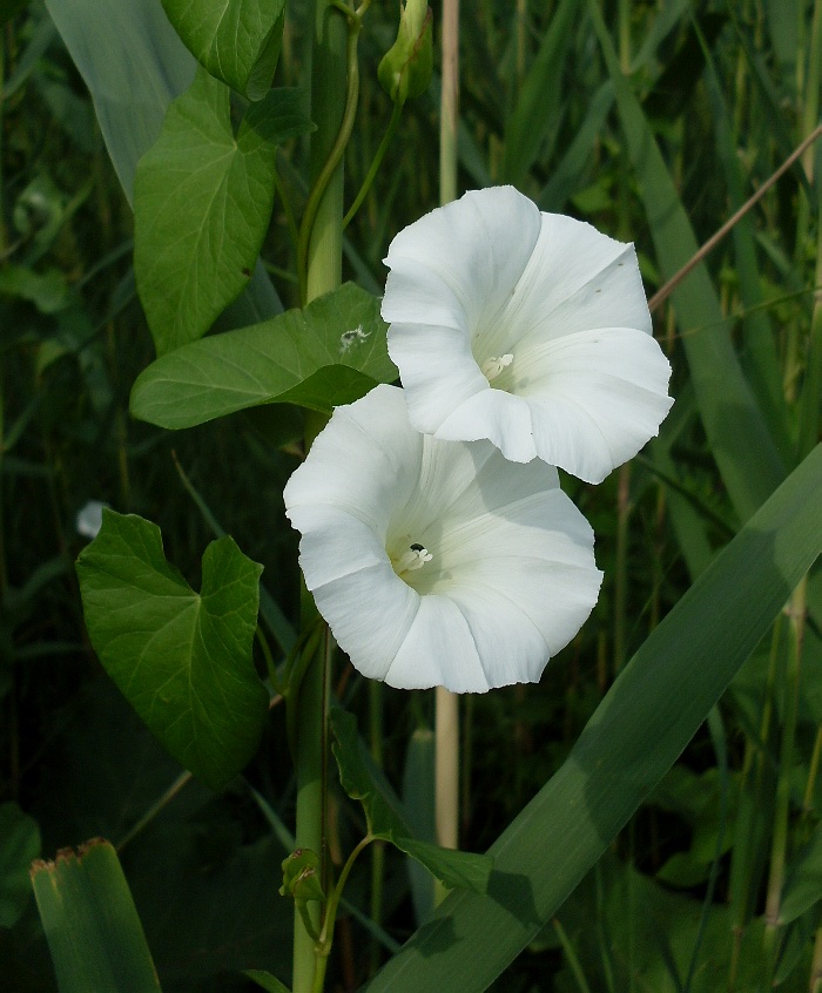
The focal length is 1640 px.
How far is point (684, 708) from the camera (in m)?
0.32
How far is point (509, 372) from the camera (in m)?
0.31
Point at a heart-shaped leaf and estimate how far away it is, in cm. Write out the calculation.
Location: (204, 205)
Edges: (160, 353), (228, 90)
Span in the image = √((228 - 160)² + (353 - 90)²) = 272 px
True span ≈ 5.1 cm
Depth = focal length × true span / span in the image = 1640 × 5.1 / 272 = 30.8 cm
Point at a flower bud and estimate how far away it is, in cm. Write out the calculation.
Location: (302, 877)
Edges: (298, 849), (304, 904)
Span in the image = √((304 - 298)² + (904 - 849)²) = 55 px
True span ≈ 1.0 cm
Depth = focal length × true span / span in the image = 1640 × 1.0 / 55 = 29.8 cm
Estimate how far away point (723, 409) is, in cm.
40.9
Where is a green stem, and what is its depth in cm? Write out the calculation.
Location: (786, 777)
Edges: (772, 971), (803, 580)
Span in the image = √((803 - 772)² + (971 - 580)²) = 392 px
True span ≈ 9.5 cm
Depth = focal length × true span / span in the image = 1640 × 9.5 / 392 = 39.7 cm
